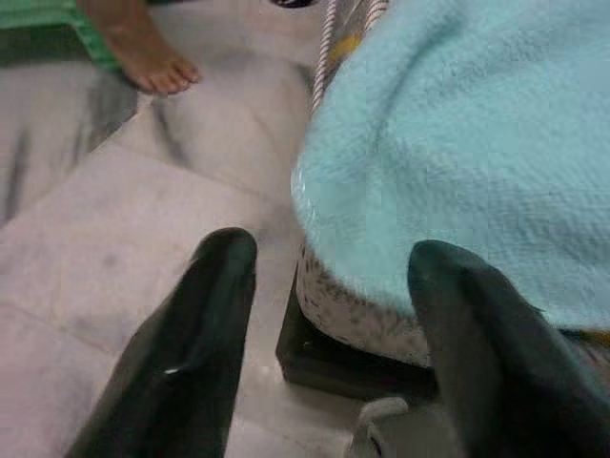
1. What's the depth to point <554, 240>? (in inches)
4.4 in
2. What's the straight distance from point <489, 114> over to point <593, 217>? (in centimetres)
4.2 cm
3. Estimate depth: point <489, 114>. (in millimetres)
122 mm
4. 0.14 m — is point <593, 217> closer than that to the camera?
yes
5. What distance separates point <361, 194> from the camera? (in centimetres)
11.8 cm
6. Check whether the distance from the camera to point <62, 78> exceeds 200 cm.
no
